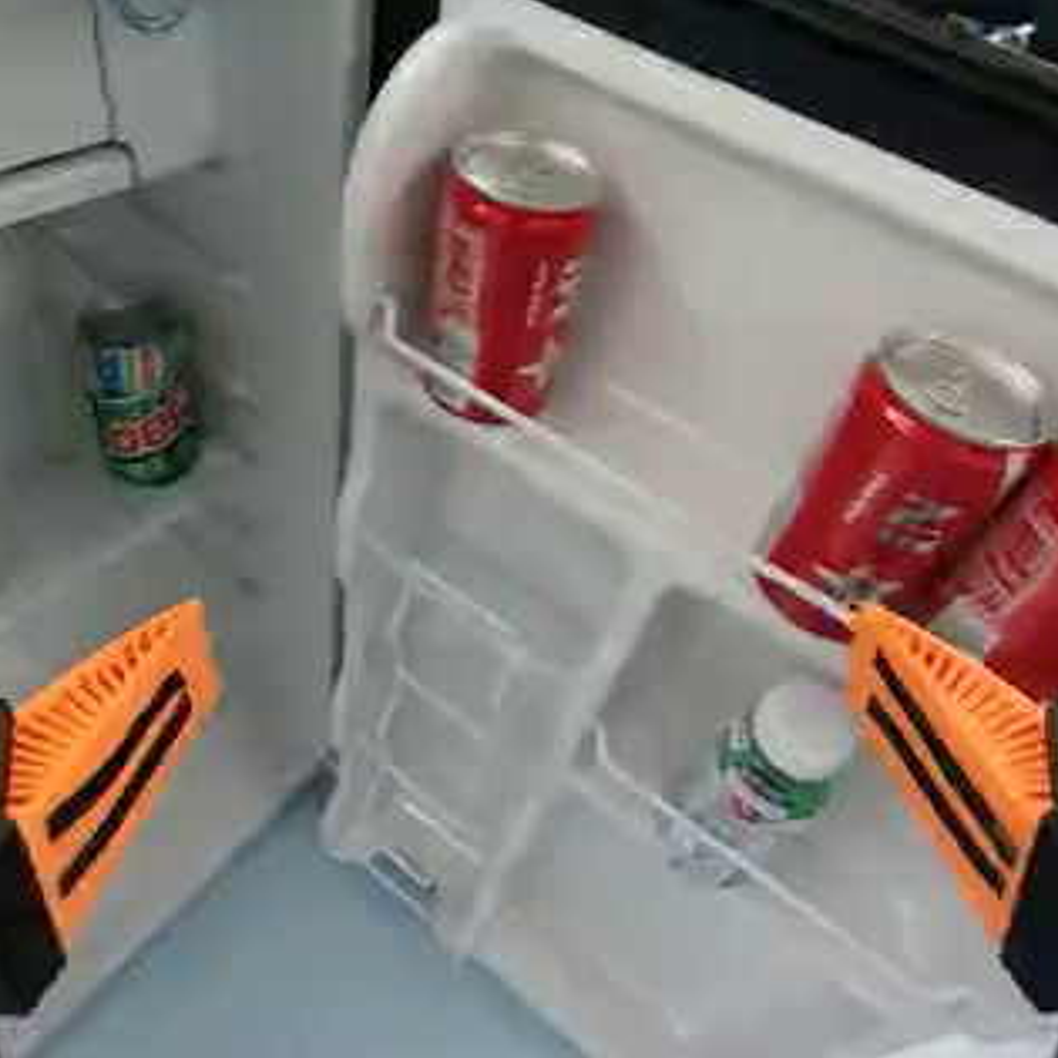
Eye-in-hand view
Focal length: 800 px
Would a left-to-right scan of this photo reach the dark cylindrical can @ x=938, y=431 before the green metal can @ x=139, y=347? no
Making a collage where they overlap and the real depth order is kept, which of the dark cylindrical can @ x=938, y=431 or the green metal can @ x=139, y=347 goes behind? the green metal can
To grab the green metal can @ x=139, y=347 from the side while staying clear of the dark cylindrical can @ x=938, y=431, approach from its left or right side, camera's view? left
